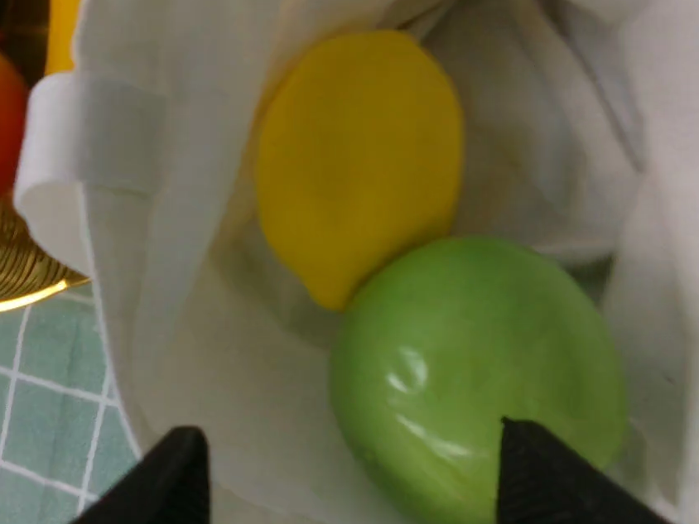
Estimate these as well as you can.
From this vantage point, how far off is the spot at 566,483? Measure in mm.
Around 93 millimeters.
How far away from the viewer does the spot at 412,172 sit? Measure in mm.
Around 212 millimeters.
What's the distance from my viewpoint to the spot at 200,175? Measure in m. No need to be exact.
Around 0.17 meters.
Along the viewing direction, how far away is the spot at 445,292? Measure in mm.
Around 193 millimeters.
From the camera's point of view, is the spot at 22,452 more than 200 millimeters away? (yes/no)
Yes.
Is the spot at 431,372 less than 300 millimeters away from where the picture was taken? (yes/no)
Yes.
